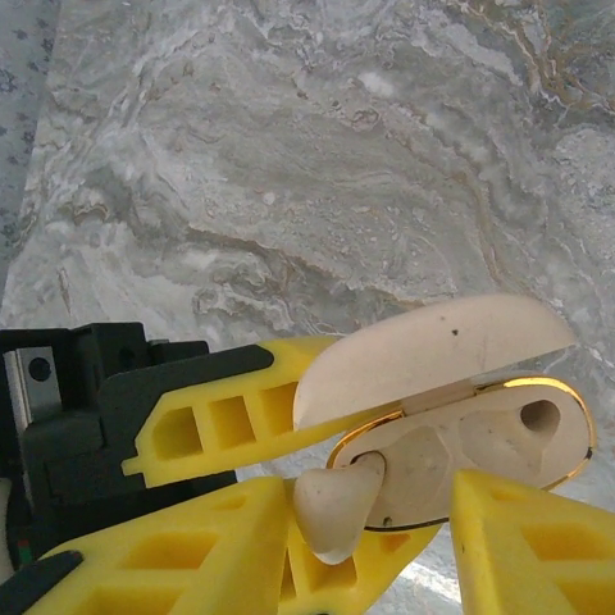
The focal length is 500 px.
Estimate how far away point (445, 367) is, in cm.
8.1
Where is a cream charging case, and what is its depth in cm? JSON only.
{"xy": [464, 418], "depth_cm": 9.8}
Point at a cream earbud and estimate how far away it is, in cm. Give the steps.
Position in the image: (336, 506)
Opposite edges: (334, 469), (356, 545)
Span in pixels = √((356 − 334)² + (545 − 469)²) = 79 px
Physical span ≈ 1.4 cm
Distance = focal length × physical span / span in pixels = 500 × 1.4 / 79 = 8.9 cm
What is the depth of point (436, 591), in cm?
29.1
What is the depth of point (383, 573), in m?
0.106
